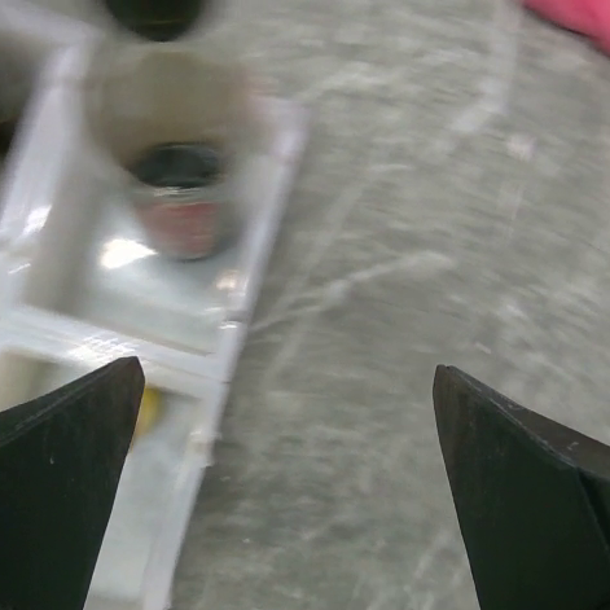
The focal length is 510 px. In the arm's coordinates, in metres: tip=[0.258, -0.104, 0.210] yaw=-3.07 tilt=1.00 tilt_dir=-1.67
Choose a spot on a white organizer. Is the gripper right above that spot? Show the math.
White organizer: at (64, 292)
Spot straight below the gripper: (239, 367)
Offset right in the image ≈ -0.102 m
Offset up in the image ≈ 0.044 m
Image right, in the arm's axes = (cos(yaw), sin(yaw)) = (cos(-3.07), sin(-3.07)) = (-0.997, -0.072)
Image up, in the arm's axes = (-sin(yaw), cos(yaw)) = (0.072, -0.997)
Move = offset right · image right + offset up · image up = -0.102 · (-0.997, -0.072) + 0.044 · (0.072, -0.997) = (0.105, -0.037) m
Target = tip + move = (0.258, -0.104) + (0.105, -0.037) = (0.363, -0.141) m
Distance to move = √(0.105² + (-0.037)²) = 0.111 m
Lined up (within 0.02 m)? 0.111 ≥ 0.02, so no
